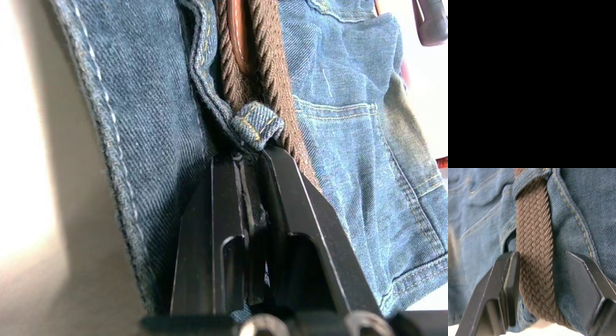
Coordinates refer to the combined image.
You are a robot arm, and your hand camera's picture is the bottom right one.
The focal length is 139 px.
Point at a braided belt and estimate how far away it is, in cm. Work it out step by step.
Pixel: (535, 238)
Edges: (523, 189), (549, 321)
Size in pixels = sqrt((549 - 523)**2 + (321 - 189)**2) = 135 px
Actual size ~ 8.8 cm
Distance from the camera = focal length * actual size / size in pixels = 139 * 8.8 / 135 = 9.1 cm
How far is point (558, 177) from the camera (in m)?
0.10
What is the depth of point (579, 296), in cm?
7.2
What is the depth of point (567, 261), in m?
0.08
